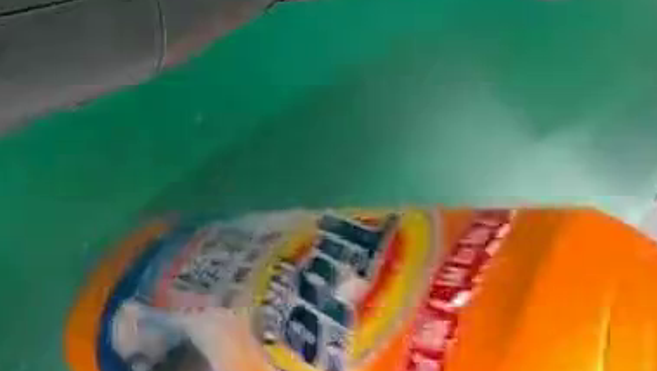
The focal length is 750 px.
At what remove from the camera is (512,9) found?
1.399 ft

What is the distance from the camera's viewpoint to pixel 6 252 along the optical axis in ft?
0.91

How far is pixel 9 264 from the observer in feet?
0.92

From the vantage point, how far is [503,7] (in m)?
0.42

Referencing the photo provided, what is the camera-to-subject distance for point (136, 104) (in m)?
0.28

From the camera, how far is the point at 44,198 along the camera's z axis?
27.5 cm
